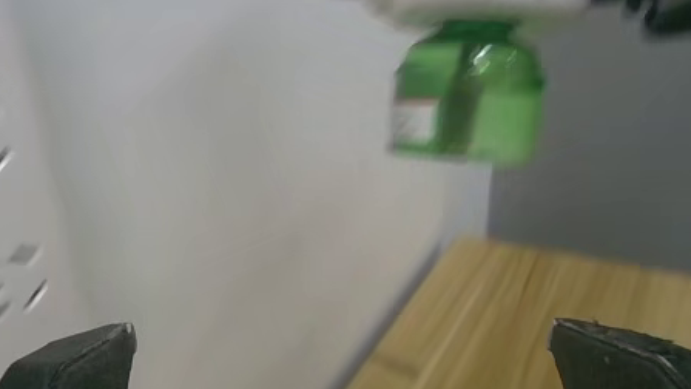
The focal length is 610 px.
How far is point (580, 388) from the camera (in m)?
0.09
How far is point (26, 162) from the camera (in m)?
0.18
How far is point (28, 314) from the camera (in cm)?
18.7
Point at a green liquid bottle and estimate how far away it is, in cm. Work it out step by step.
Pixel: (471, 82)
Endpoints: (397, 82), (540, 98)
Size in the image = √((540 − 397)² + (98 − 82)²) = 144 px
True size ≈ 3.9 cm
Depth = focal length × true size ÷ size in the image = 610 × 3.9 ÷ 144 = 16.5 cm
